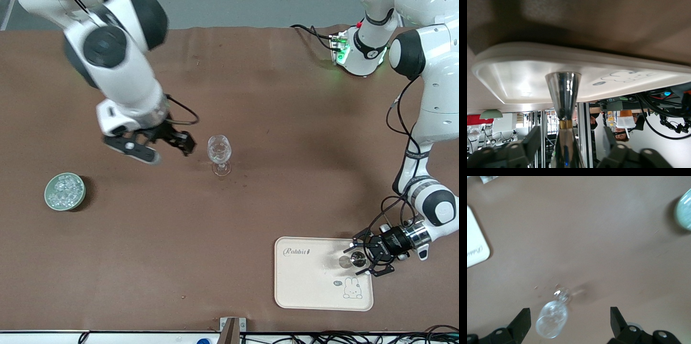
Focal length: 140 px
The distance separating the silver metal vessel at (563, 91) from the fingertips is 62 mm.
